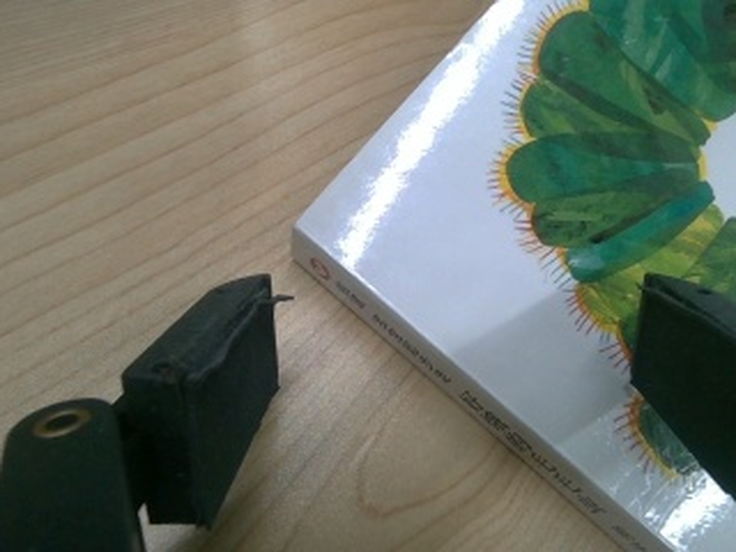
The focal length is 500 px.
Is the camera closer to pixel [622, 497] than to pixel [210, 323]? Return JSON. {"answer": false}
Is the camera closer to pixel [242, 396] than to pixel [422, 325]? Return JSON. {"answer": true}
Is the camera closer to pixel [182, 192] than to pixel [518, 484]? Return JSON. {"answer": false}
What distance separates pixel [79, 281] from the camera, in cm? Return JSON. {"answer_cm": 12.0}
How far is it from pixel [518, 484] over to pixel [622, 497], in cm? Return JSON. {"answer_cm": 2.2}
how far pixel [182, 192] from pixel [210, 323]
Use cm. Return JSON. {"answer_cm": 7.2}
